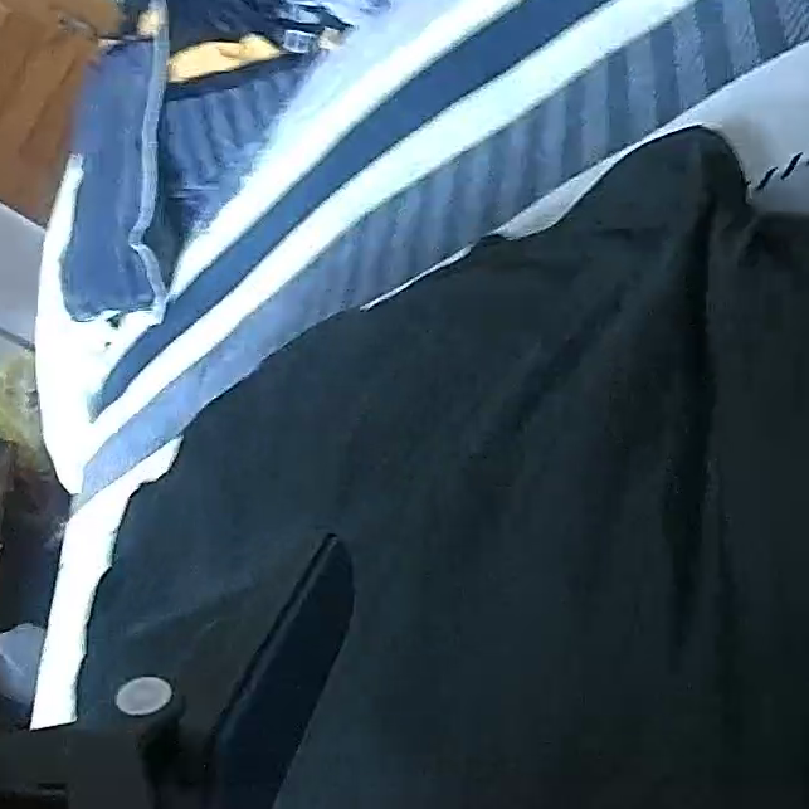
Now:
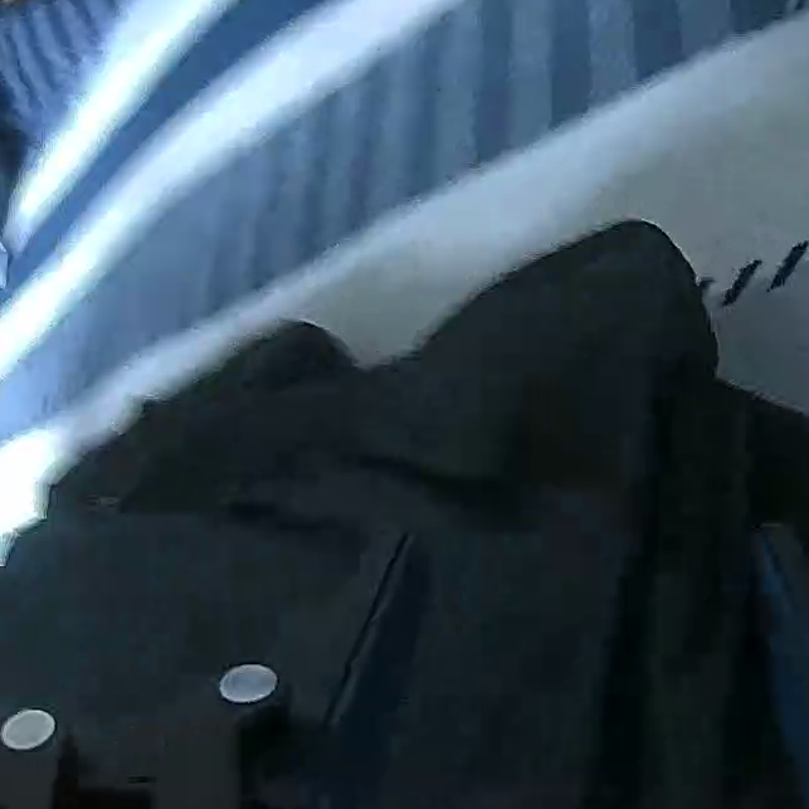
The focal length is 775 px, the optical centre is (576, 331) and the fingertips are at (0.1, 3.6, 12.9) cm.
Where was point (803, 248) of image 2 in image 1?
[798, 157]
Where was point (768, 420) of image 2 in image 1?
[770, 219]
